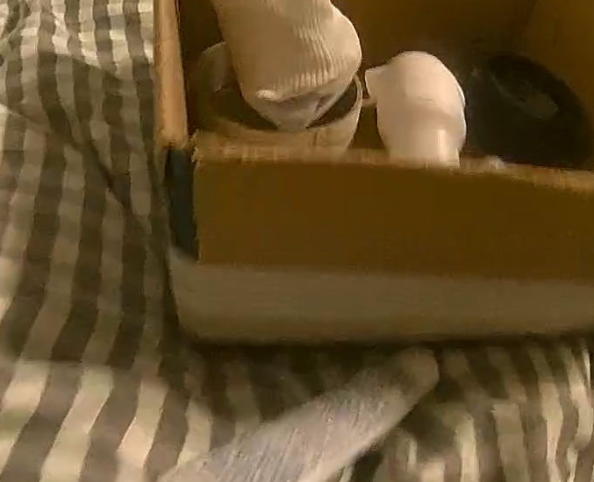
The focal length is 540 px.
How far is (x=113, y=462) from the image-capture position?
0.127 metres

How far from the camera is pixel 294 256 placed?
14.4 centimetres

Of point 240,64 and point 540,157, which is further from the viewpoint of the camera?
point 540,157

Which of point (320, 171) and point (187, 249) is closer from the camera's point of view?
point (320, 171)

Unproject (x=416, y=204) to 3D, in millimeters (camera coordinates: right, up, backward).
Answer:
(30, 10, -132)

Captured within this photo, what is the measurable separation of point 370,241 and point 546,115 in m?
0.168

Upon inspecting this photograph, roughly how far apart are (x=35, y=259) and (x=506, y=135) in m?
0.224

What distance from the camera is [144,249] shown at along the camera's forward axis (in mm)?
208

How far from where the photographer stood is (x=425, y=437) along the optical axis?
0.182 m

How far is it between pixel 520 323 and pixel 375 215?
0.331ft

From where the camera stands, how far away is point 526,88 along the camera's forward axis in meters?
0.258

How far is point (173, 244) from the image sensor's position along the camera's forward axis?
14.4cm

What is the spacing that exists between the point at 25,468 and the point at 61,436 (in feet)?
0.046

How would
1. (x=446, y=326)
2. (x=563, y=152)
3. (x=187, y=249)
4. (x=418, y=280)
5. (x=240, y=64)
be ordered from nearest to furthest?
(x=187, y=249)
(x=418, y=280)
(x=446, y=326)
(x=240, y=64)
(x=563, y=152)

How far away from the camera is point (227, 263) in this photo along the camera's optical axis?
144mm

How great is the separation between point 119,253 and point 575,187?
0.520ft

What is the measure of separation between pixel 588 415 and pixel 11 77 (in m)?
0.309

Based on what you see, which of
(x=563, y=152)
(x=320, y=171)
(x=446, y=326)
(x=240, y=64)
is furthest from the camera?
(x=563, y=152)

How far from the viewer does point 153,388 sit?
162 millimetres

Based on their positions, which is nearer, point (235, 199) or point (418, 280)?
point (235, 199)

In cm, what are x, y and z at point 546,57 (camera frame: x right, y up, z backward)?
(15.4, 11.6, -29.1)

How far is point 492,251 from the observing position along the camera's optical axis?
0.152m

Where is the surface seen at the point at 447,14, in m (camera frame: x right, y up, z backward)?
(0.094, 0.136, -0.294)
